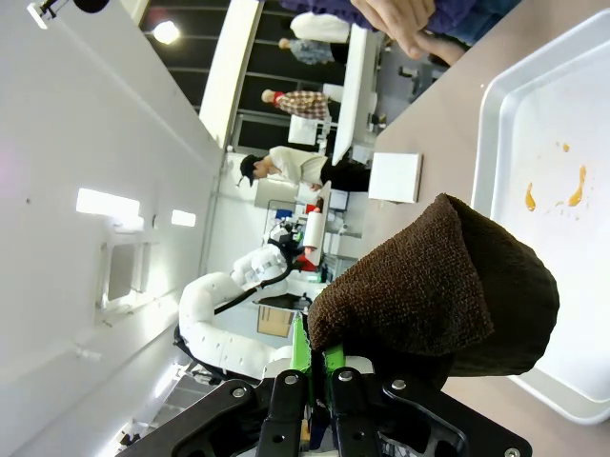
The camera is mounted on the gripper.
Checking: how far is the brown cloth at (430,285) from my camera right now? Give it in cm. 11.3
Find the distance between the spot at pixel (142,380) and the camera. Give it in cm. 354.6
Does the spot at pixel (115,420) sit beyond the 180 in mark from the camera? no
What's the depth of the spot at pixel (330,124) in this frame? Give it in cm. 482.1
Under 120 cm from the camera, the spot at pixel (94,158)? no
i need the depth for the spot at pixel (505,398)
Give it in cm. 31.1
